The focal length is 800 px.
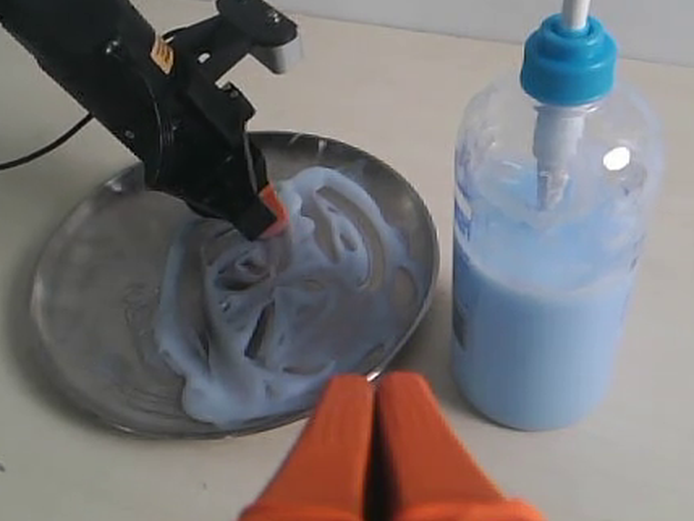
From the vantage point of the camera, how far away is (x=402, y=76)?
2.156 ft

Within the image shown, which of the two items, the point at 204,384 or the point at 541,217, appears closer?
the point at 541,217

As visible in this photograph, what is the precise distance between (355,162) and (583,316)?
254mm

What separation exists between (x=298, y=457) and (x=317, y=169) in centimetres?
49.3

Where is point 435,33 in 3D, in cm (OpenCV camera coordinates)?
(7.9, -20.1, 69.4)

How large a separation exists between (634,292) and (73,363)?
337mm

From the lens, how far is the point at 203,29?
1.416 ft

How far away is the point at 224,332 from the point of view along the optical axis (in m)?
0.487

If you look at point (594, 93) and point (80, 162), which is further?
point (80, 162)

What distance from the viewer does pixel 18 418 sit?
0.465 metres

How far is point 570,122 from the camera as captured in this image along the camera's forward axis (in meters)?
0.308

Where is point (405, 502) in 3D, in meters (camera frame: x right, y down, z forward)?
(0.006, 0.025, 0.084)

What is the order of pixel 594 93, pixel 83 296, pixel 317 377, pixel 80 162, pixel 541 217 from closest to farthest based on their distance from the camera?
pixel 594 93, pixel 541 217, pixel 317 377, pixel 83 296, pixel 80 162

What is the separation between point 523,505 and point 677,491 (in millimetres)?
76

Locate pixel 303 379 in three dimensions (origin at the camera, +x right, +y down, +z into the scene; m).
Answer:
(-0.025, 0.068, 0.460)

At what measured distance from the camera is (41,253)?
1.815ft

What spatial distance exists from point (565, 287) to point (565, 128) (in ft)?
0.232

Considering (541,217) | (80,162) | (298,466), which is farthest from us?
(80,162)

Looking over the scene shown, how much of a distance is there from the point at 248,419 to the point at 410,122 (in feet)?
0.917

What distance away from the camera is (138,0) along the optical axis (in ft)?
2.542

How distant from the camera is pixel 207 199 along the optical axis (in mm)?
461

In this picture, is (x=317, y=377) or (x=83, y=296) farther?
(x=83, y=296)

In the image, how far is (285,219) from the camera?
530mm
